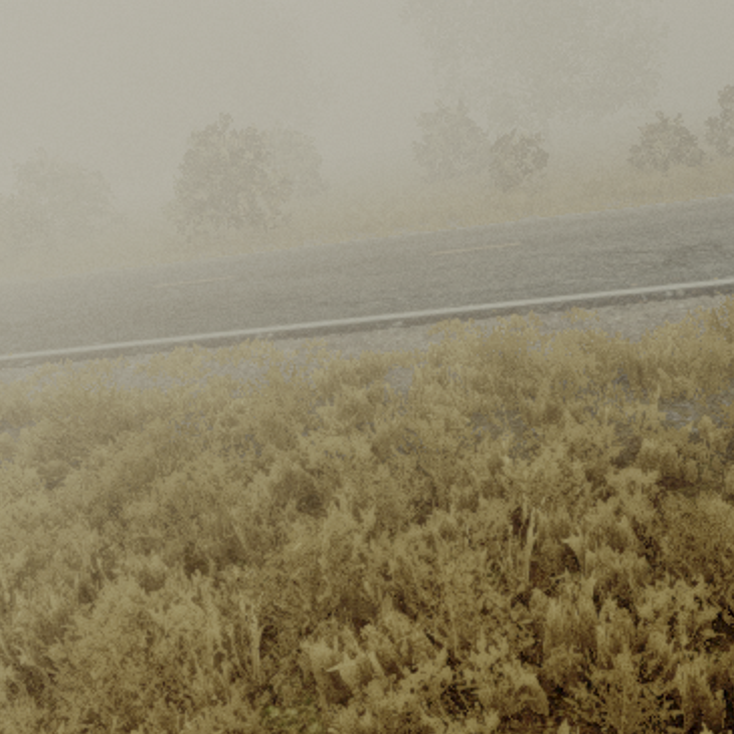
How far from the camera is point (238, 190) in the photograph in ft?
66.4

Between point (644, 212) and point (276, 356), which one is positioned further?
point (644, 212)

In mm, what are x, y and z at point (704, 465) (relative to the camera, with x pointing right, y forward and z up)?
(2733, 4939, -789)

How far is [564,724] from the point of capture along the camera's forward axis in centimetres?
299

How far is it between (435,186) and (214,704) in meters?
23.0

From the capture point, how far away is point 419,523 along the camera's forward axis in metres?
5.04

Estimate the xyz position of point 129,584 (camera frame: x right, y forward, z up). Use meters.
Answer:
(-1.39, 4.11, -1.29)

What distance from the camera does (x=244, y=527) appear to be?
493cm

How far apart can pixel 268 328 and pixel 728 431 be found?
21.7 ft

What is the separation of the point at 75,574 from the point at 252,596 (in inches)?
55.8

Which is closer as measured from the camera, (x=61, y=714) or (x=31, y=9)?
(x=61, y=714)

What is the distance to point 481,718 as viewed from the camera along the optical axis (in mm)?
3278

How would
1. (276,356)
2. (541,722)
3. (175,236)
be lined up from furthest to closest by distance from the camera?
1. (175,236)
2. (276,356)
3. (541,722)

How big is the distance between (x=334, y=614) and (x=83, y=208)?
26906 millimetres

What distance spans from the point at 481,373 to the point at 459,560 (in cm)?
283

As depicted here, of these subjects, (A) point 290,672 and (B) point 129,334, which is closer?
(A) point 290,672

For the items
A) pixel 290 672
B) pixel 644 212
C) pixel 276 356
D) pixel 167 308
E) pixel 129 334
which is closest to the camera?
pixel 290 672

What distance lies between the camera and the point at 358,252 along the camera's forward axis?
46.1 feet

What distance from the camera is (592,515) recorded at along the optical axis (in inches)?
160

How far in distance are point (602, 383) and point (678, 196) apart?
12.5 metres

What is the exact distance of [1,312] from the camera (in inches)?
545

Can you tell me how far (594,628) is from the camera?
133 inches
